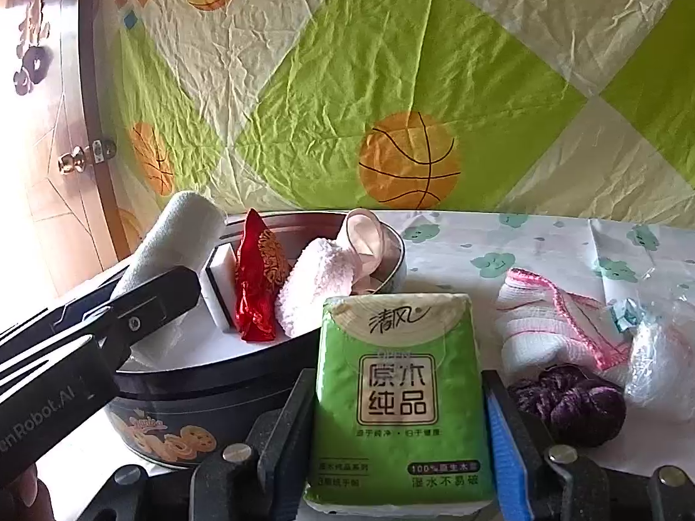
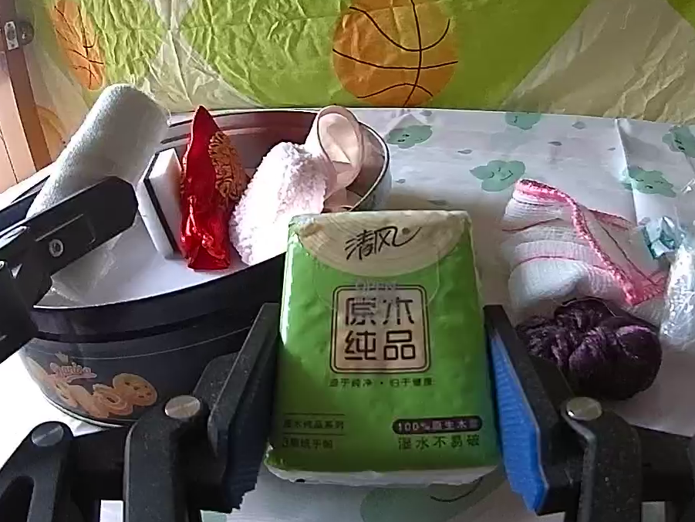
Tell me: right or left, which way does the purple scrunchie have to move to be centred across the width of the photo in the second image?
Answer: left
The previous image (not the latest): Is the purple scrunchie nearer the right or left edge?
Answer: right
